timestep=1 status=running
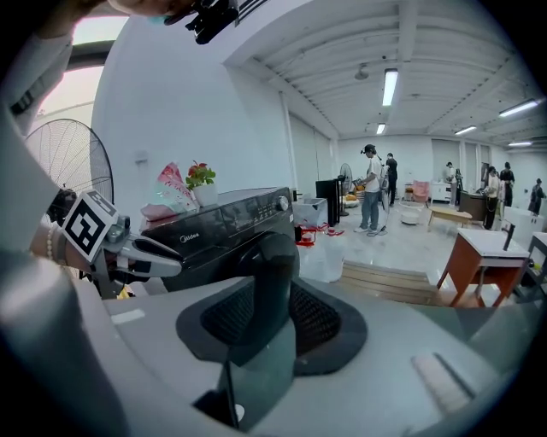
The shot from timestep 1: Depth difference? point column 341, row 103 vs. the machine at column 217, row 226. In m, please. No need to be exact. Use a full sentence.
The front-to-back separation from the machine at column 217, row 226 back to point column 341, row 103 is 1.9 metres.
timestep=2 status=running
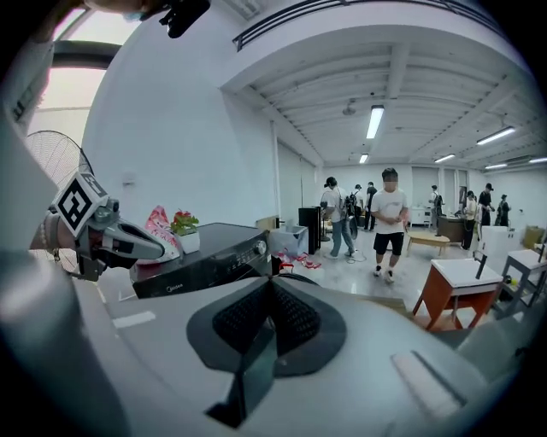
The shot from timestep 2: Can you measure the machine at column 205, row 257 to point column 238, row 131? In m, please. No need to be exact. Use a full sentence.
The actual distance between the machine at column 205, row 257 and point column 238, row 131 is close to 1.6 metres.
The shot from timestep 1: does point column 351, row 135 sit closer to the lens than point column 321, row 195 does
no
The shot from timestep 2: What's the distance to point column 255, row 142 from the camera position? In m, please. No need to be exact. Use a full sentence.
In camera coordinates, point column 255, row 142 has a depth of 1.7 metres.
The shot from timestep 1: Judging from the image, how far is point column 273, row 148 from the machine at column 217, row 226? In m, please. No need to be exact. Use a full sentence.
Between point column 273, row 148 and the machine at column 217, row 226, the distance is 1.7 metres.
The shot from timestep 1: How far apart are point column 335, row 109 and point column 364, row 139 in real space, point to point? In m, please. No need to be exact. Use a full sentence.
Measured point to point, point column 335, row 109 and point column 364, row 139 are 2.3 metres apart.
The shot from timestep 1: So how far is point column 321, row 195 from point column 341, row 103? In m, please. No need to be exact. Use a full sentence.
The estimated distance from point column 341, row 103 to point column 321, row 195 is 2.3 metres.
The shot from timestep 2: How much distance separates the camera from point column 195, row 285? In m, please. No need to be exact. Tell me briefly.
Point column 195, row 285 sits 0.3 metres from the camera.
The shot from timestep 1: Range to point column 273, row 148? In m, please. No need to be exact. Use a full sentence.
The distance from the camera to point column 273, row 148 is 1.7 metres.
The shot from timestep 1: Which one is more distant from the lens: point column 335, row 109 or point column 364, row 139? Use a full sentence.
Of point column 335, row 109 and point column 364, row 139, the more distant from the viewpoint is point column 364, row 139.
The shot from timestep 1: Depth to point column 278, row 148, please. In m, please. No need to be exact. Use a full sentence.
Seen from the camera, point column 278, row 148 lies at a depth of 1.8 metres.
